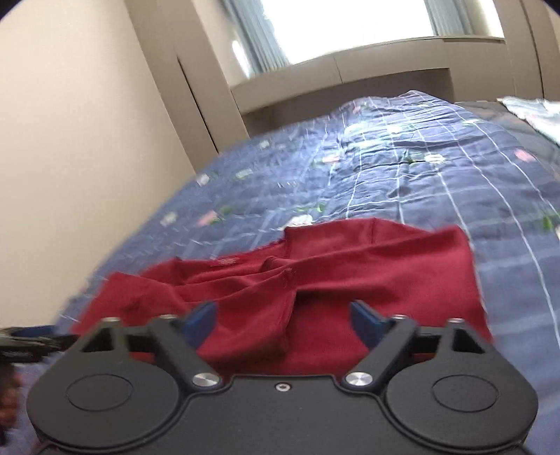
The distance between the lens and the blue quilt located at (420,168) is 37.9 cm.
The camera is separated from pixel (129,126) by 140.5 cm.
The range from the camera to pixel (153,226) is 62.9 cm.
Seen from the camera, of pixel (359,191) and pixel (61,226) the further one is pixel (61,226).
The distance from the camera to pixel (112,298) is 32.5 cm.
